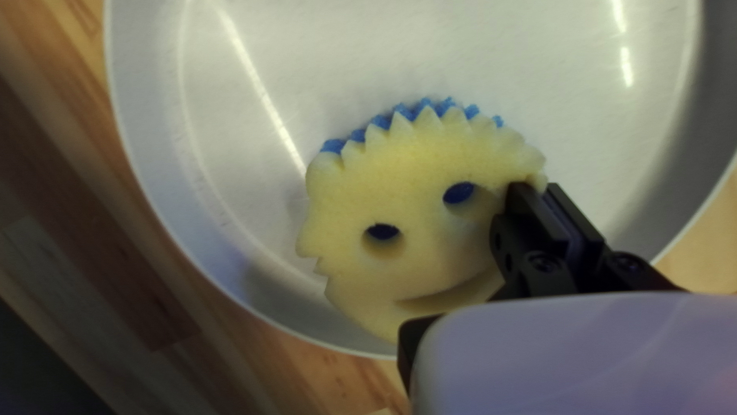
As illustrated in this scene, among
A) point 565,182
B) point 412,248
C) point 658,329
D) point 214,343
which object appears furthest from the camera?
point 214,343

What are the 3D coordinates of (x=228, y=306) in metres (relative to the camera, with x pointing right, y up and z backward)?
(-0.076, -0.049, -0.225)

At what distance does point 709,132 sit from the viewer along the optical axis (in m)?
0.173

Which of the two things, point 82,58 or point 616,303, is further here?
point 82,58

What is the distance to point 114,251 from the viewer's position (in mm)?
210

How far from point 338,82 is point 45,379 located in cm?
24.7

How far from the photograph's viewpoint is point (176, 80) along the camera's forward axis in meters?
0.171

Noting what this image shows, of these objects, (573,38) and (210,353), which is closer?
(573,38)

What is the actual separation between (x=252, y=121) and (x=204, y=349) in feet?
0.454

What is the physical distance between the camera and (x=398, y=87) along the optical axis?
175mm

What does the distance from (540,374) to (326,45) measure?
5.78 inches

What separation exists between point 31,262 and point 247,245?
0.115 m

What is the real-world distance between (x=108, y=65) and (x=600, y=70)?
0.193 metres

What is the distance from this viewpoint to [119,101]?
0.154 m

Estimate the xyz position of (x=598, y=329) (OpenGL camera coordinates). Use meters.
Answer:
(0.041, -0.020, -0.073)

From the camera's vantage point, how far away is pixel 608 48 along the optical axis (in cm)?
17.0

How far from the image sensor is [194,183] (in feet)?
0.615

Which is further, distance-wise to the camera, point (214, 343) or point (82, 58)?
point (214, 343)

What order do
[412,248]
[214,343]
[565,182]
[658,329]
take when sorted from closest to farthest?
[658,329] < [412,248] < [565,182] < [214,343]

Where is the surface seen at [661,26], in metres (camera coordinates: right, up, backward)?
(0.120, 0.077, -0.167)

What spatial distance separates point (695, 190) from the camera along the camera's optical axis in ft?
0.579

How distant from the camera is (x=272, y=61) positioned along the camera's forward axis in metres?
0.170
